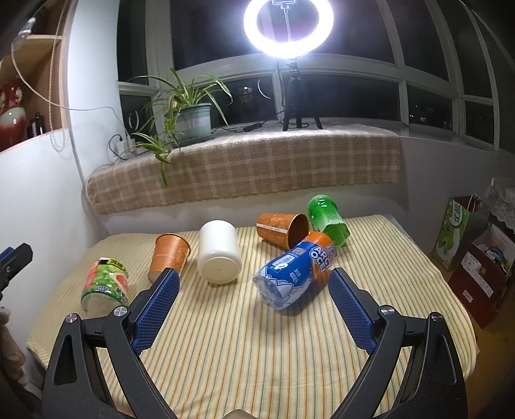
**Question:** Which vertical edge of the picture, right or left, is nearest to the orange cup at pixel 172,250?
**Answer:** left

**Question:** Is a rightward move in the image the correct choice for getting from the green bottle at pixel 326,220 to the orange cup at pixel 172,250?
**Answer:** no

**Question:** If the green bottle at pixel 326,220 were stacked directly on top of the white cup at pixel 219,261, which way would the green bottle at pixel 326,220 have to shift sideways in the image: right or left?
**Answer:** left

